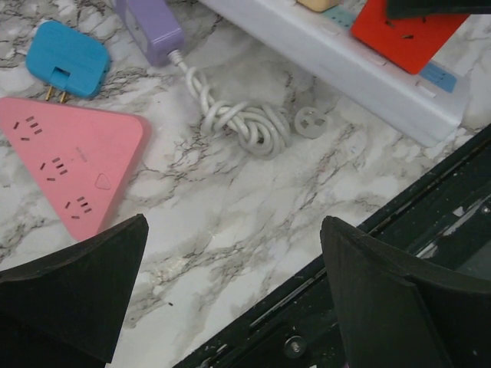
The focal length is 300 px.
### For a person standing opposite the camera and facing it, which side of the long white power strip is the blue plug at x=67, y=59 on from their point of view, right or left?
right

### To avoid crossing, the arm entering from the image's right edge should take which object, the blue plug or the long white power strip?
the long white power strip

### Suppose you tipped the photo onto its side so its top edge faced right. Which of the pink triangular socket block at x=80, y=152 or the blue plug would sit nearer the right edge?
the blue plug

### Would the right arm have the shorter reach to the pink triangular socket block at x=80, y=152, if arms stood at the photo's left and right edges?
no

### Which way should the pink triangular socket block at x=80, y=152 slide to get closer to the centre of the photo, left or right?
right

